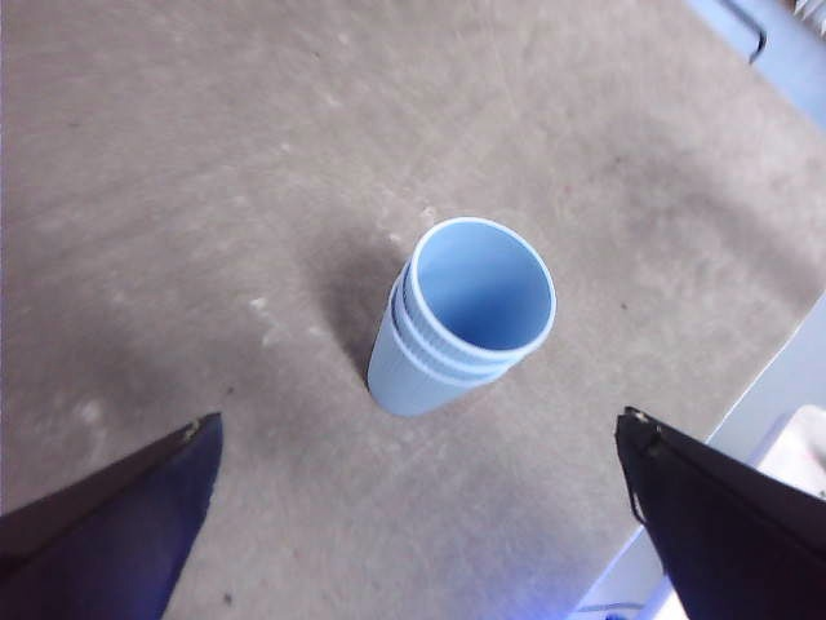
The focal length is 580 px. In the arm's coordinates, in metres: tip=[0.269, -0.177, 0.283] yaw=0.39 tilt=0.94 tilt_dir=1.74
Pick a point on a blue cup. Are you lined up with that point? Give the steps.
Blue cup: pixel (471, 304)
Where the gripper would land if lowered vertically: (294, 593)
Offset right in the picture ~ 0.089 m
Offset up in the picture ~ 0.166 m
Picture right, in the arm's axes = (cos(yaw), sin(yaw)) = (cos(0.39), sin(0.39)) = (0.925, 0.380)
Picture up, in the arm's axes = (-sin(yaw), cos(yaw)) = (-0.380, 0.925)
Move = offset right * picture right + offset up * picture up = 0.089 * (0.925, 0.380) + 0.166 * (-0.380, 0.925) = (0.019, 0.187) m
Target = tip + move = (0.269, -0.177) + (0.019, 0.187) = (0.288, 0.010) m
Distance to move = sqrt(0.019**2 + 0.187**2) = 0.188 m
Lined up (within 0.02 m)? 0.188 >= 0.02, so no
